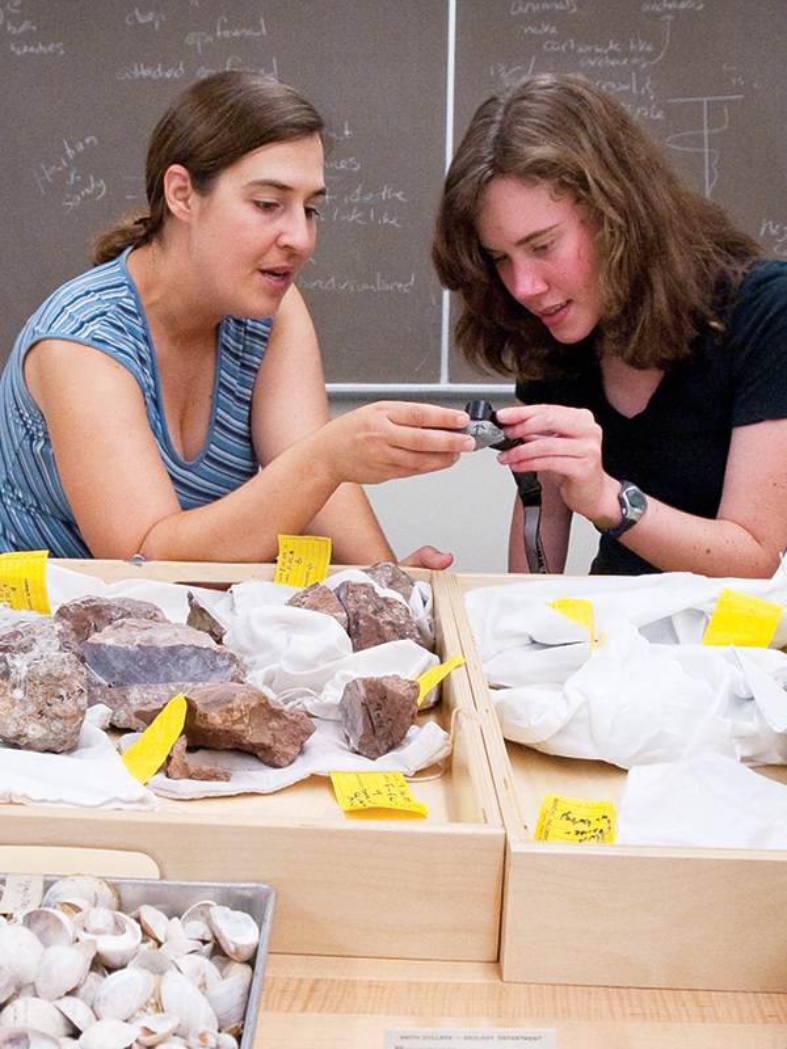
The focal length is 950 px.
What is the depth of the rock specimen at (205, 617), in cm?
107.1
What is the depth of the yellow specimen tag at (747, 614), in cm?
102.1
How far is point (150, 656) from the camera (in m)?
0.94
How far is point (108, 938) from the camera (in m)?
0.56
